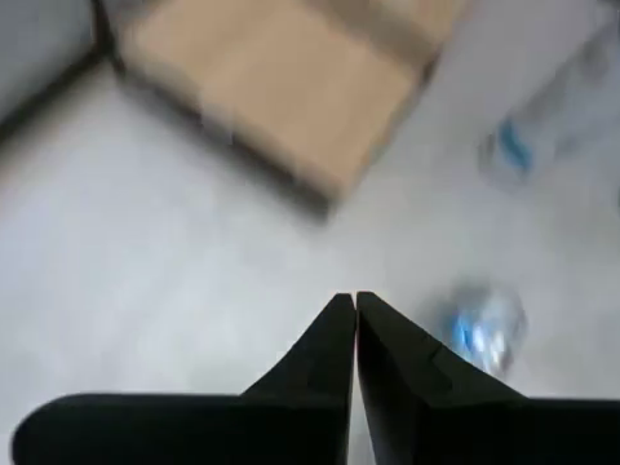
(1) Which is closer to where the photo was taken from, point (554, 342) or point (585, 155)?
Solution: point (554, 342)
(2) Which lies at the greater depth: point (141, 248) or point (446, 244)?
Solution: point (446, 244)
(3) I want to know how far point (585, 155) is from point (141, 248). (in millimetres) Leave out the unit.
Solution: 431
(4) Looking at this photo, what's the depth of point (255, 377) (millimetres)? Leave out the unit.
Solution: 283
